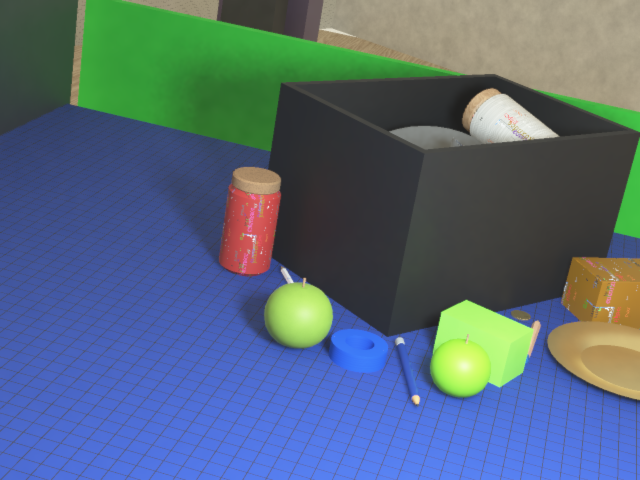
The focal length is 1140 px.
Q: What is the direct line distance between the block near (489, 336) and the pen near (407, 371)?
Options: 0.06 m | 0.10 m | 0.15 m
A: 0.10 m
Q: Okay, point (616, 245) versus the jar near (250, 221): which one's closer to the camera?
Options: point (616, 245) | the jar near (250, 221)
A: the jar near (250, 221)
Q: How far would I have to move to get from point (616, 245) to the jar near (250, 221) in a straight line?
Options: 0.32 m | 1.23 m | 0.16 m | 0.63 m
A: 0.63 m
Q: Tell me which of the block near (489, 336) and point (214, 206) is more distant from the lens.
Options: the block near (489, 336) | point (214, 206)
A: point (214, 206)
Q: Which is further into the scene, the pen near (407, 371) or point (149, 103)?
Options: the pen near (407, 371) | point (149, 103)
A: point (149, 103)
